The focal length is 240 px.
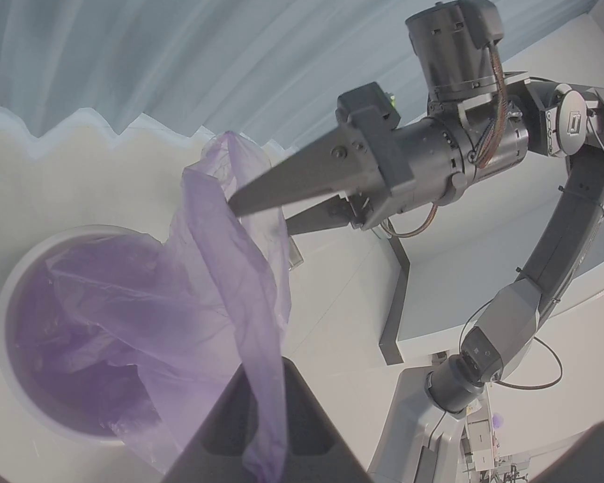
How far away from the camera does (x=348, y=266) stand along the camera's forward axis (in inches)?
49.39

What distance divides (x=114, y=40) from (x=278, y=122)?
0.673 m

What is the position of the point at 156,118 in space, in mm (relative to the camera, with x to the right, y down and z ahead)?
(-401, -351, 560)

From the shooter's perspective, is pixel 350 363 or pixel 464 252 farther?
pixel 464 252

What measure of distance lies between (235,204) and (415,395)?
42.9 cm

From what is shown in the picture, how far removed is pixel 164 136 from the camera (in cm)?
60.7

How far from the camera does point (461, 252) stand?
1.737 meters

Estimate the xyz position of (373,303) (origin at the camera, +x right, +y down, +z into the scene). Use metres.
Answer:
(0.412, 0.349, 1.362)

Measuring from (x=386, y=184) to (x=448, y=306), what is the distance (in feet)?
4.584

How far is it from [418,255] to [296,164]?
2.202 meters

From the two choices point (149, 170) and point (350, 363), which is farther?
point (350, 363)

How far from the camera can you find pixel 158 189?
54.3 cm

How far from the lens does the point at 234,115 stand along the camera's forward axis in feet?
2.320

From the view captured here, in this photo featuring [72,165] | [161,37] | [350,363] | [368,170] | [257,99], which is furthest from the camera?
[350,363]

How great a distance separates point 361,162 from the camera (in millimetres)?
117

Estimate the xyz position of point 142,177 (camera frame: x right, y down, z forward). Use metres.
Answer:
(-0.394, -0.160, 0.512)

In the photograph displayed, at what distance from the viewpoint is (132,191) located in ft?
1.570

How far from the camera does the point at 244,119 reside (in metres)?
0.732

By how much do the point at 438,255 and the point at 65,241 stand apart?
2.270 m

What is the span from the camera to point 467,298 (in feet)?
3.904

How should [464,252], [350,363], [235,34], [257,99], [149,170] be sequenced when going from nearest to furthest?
[235,34], [149,170], [257,99], [350,363], [464,252]

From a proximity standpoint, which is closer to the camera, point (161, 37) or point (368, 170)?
point (368, 170)
